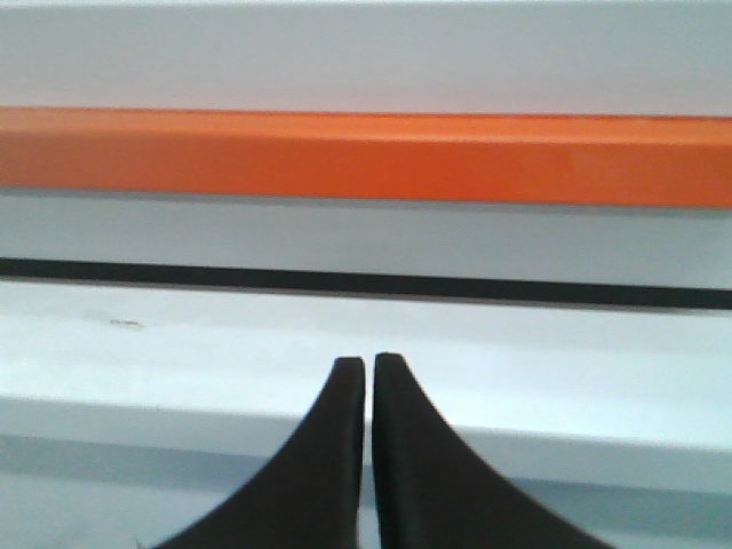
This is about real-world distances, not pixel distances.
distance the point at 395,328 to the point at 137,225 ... 4.4 inches
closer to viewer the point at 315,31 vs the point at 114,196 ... The point at 315,31
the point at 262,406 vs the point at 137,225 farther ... The point at 137,225
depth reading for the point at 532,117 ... 7.6 inches
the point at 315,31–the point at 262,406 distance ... 5.0 inches
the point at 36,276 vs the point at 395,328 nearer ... The point at 395,328
